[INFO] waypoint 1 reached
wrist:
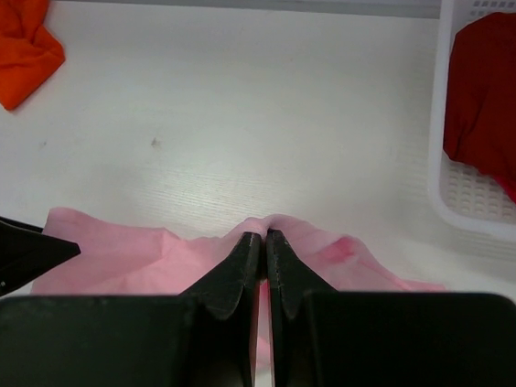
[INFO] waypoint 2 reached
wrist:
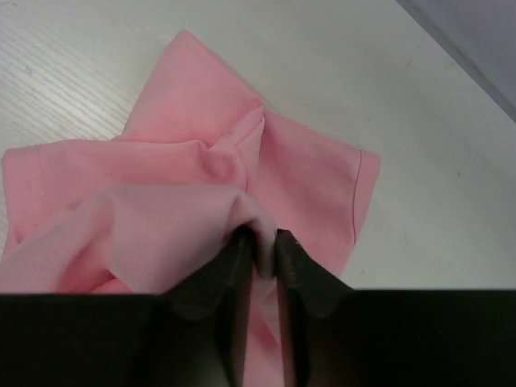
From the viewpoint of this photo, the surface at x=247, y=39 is 9.7 inches away.
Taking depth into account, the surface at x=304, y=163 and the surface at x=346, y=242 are 2.3 inches apart.
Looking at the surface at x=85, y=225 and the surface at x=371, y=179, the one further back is the surface at x=371, y=179.
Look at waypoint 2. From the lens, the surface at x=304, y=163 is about 9.0 inches away.
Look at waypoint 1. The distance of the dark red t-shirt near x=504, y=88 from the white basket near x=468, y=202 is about 5.4 inches.
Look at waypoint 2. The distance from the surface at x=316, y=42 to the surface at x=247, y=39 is 2.2 inches.
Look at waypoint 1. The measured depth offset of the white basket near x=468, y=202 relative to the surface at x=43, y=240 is 3.4 inches.
